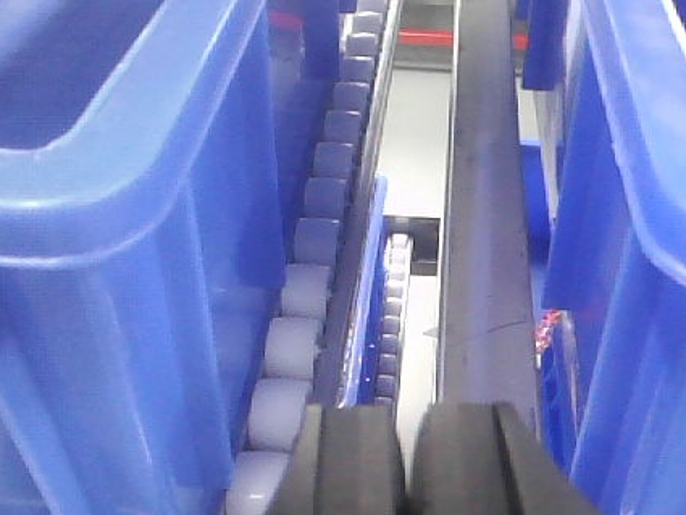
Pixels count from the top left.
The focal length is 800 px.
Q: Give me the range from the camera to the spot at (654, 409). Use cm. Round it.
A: around 19 centimetres
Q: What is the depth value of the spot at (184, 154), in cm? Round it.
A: around 17 centimetres
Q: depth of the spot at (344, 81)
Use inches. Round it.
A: around 21 inches
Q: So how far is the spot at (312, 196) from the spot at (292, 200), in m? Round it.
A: around 0.04 metres
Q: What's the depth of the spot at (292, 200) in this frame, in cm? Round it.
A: around 40 centimetres
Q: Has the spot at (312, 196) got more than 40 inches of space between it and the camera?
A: no
